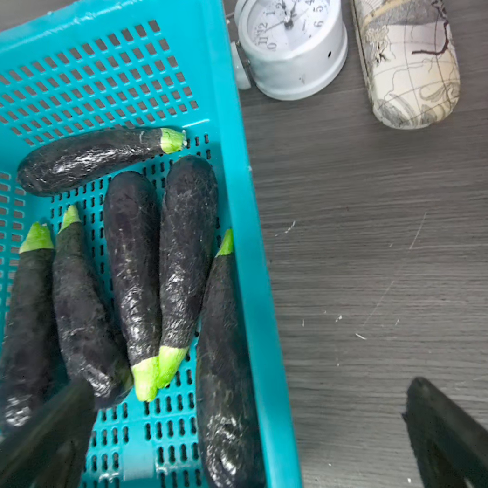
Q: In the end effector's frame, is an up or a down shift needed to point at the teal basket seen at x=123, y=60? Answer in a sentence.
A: In the gripper's frame, the vertical direction toward the teal basket seen at x=123, y=60 is up.
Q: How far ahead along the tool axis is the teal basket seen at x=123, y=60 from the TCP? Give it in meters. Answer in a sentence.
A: Measured along the approach axis, the fingertips are short of the teal basket seen at x=123, y=60 by 0.198 m.
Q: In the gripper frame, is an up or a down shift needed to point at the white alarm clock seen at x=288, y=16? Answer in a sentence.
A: In the gripper's own frame, the vertical direction toward the white alarm clock seen at x=288, y=16 is up.
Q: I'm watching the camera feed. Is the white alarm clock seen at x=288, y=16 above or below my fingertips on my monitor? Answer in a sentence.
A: The white alarm clock seen at x=288, y=16 appears above the fingertips in the image.
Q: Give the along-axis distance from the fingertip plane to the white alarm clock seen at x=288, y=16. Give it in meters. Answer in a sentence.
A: Measured along the approach axis, the fingertips are short of the white alarm clock seen at x=288, y=16 by 0.223 m.
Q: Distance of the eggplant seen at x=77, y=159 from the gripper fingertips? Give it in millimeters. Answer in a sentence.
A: The separation between the fingertips and the eggplant seen at x=77, y=159 measures 262 mm.
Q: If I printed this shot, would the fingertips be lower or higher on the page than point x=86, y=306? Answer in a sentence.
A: The fingertips are lower in the shot.
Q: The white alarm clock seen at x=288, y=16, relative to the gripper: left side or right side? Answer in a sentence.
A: For alignment with the white alarm clock seen at x=288, y=16, the direction of travel is right.
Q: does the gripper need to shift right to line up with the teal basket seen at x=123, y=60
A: Nope
